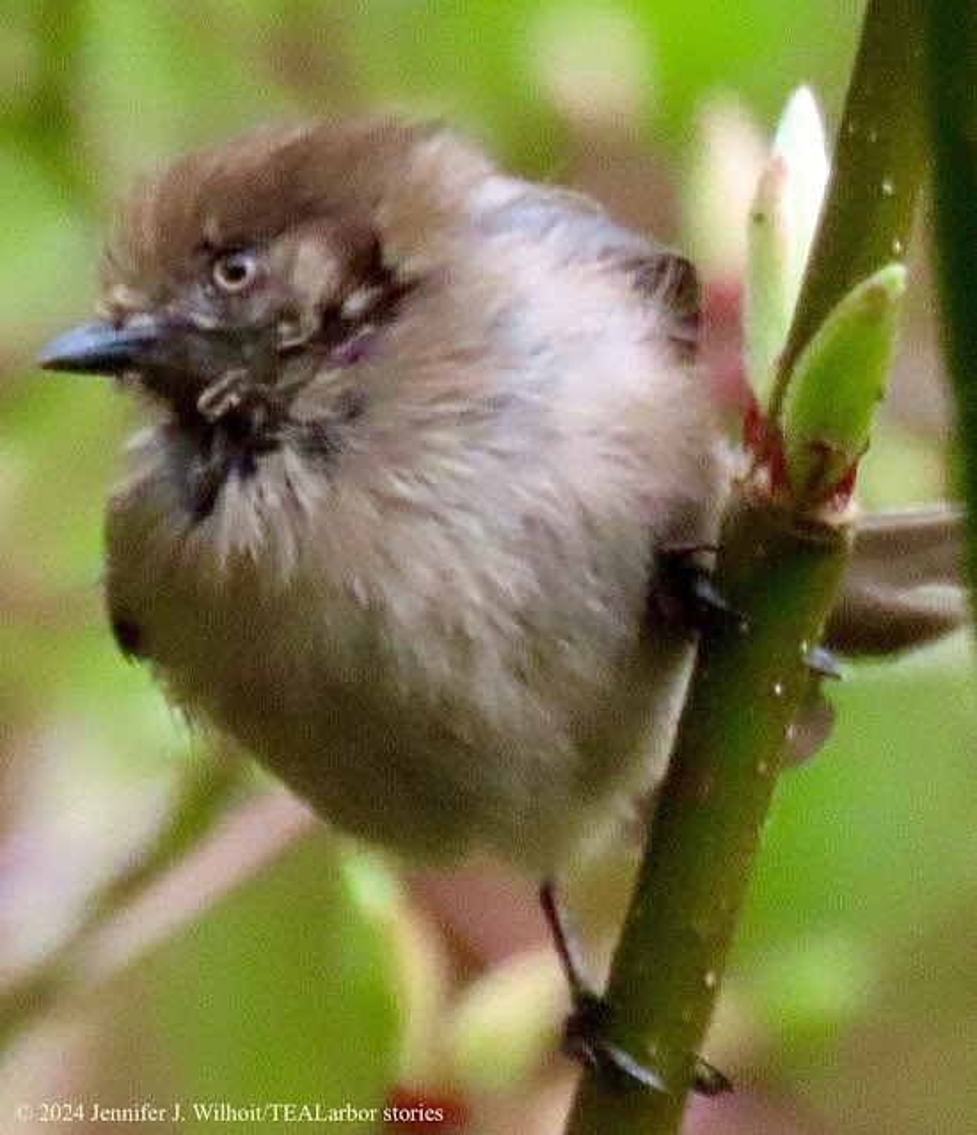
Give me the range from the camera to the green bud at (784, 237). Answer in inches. 6.8
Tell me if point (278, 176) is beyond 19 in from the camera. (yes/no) No
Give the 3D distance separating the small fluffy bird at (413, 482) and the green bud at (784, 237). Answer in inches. 1.7
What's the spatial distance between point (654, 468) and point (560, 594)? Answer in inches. 0.5
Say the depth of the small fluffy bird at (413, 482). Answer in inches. 8.1
